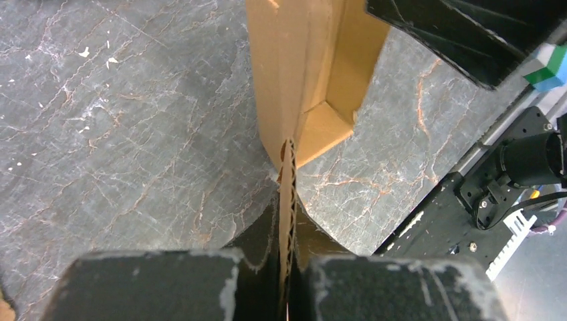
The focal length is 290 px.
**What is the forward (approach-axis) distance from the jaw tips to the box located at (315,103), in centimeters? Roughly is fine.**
17 cm

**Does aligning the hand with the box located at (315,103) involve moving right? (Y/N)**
Y

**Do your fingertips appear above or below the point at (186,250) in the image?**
above

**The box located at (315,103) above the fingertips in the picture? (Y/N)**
Y

